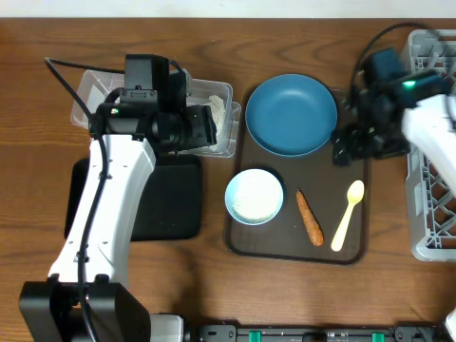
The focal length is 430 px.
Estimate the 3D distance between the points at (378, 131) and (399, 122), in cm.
10.8
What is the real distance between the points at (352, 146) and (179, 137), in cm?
28.4
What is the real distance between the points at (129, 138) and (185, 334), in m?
0.358
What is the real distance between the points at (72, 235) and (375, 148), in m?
0.475
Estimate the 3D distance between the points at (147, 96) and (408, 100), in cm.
34.4
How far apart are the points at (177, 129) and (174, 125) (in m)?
0.010
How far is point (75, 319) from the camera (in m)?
0.449
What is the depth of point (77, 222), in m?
0.448
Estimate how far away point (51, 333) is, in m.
0.416
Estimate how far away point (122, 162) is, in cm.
48.9
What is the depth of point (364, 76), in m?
0.682
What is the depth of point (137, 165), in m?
0.500
